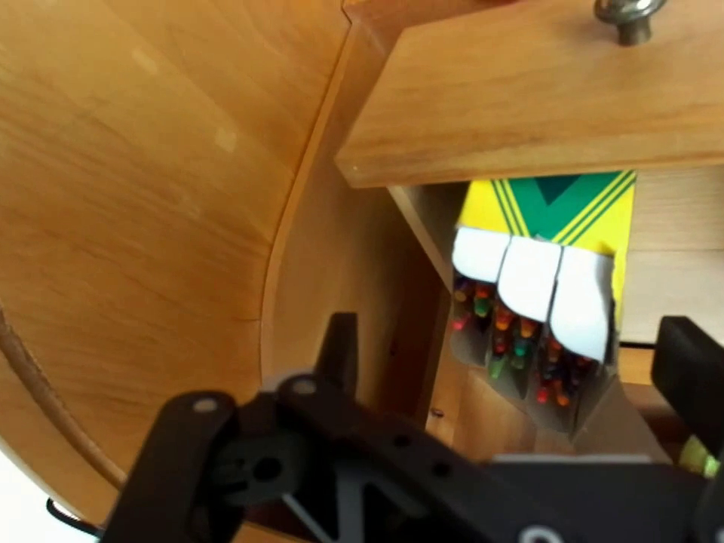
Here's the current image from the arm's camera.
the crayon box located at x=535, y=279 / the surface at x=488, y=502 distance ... 11.2 cm
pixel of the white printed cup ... no white printed cup in this image
